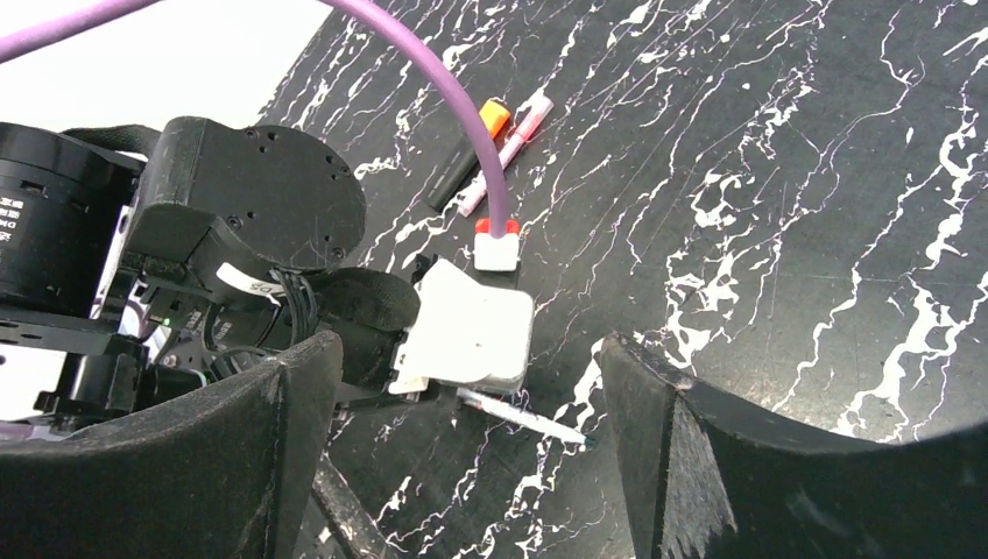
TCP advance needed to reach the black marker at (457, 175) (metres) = 0.27
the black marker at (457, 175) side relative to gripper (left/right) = left
